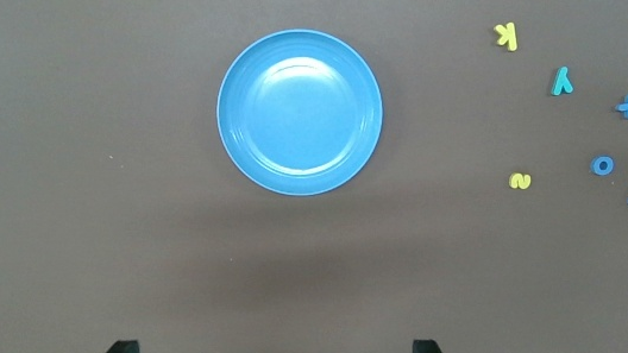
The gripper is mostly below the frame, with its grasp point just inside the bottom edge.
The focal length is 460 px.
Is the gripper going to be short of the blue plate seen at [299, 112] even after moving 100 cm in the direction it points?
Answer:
no
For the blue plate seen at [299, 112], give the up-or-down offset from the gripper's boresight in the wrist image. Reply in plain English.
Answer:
In the gripper's frame, the blue plate seen at [299, 112] sits relative to its pointing line, up or down, at 10.5 cm up.
